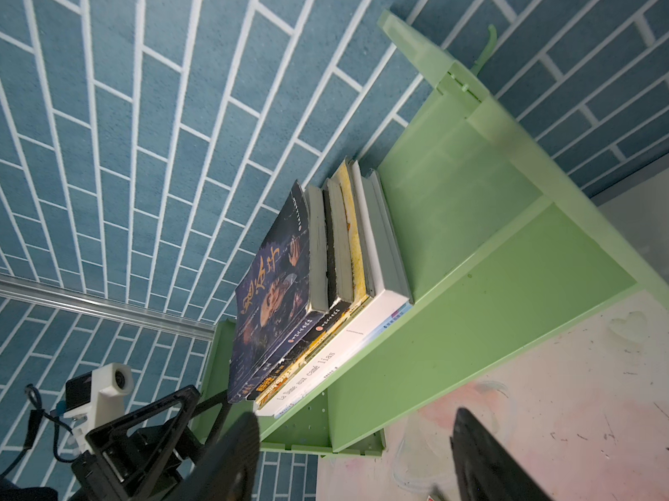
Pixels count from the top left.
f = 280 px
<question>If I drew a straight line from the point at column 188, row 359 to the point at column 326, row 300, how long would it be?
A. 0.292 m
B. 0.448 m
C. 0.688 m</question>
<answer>C</answer>
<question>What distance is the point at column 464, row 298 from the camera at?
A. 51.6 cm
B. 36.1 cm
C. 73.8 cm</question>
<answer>B</answer>
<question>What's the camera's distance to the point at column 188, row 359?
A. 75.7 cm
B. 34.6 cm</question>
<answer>A</answer>
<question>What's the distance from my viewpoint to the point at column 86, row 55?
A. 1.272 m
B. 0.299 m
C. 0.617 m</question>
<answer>B</answer>
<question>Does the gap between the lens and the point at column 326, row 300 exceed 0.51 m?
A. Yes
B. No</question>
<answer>B</answer>
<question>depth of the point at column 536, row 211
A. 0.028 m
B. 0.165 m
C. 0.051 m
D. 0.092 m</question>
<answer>B</answer>
